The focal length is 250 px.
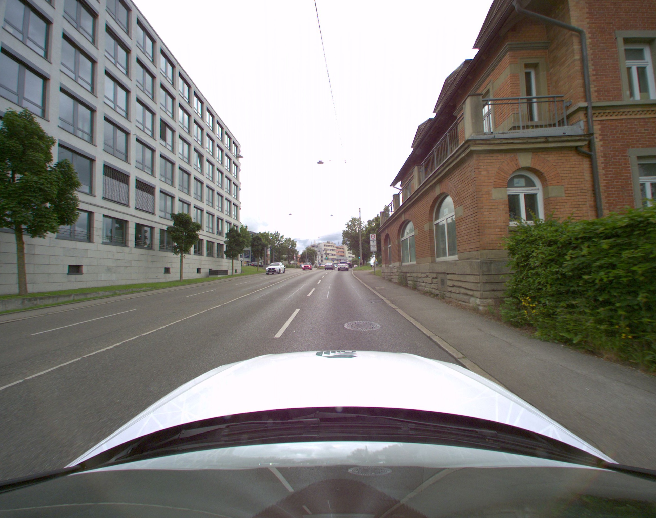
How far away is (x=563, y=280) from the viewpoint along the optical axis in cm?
419

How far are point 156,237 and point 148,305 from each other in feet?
50.7

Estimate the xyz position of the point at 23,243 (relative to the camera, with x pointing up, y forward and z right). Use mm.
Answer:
(625, 10857, -13679)

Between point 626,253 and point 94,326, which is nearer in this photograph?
point 626,253

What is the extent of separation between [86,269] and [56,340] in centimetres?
1440

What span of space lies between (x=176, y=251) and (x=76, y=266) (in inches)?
266

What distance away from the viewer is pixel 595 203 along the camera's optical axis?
21.2 feet

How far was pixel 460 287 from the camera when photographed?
747 cm

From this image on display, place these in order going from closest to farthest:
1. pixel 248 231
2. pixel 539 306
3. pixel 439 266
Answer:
pixel 539 306 < pixel 439 266 < pixel 248 231

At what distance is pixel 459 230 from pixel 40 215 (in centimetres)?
1702

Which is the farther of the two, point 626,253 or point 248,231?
point 248,231

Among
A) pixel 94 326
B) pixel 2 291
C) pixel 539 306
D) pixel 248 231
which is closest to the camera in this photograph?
pixel 539 306

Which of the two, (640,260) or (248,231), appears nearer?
(640,260)

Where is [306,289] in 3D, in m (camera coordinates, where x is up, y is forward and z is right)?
(-1.71, 13.35, -1.42)

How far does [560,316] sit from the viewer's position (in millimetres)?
4052

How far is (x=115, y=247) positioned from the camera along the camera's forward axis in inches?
700

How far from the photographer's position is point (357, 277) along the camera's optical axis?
21.8 metres

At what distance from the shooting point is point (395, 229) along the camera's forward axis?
1519 centimetres

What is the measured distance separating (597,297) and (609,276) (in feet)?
1.10

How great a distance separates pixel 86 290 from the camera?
13994 millimetres

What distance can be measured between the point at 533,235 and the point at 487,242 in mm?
1644

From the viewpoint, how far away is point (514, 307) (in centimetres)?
566

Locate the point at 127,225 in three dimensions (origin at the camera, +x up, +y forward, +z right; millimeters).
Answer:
(2425, 19010, -15893)
